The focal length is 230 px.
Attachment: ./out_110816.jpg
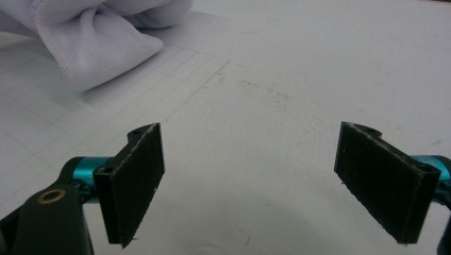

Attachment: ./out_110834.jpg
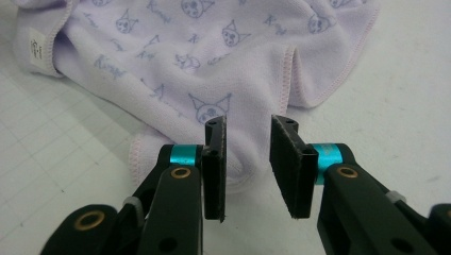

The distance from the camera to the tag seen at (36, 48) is 182 mm.
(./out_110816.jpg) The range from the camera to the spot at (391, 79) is 199 mm.
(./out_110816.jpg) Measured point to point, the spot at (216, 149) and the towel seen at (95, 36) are 142 mm apart.
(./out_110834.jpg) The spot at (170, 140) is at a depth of 142 mm.
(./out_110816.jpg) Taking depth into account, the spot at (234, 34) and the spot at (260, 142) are 165 mm apart.
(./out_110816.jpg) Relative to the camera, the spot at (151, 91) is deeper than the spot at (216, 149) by 46 mm.
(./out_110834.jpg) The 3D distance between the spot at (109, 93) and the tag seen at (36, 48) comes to 78 mm.
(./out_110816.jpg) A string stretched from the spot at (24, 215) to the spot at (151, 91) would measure 158 mm.
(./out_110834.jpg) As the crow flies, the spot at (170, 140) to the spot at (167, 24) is 119 mm.
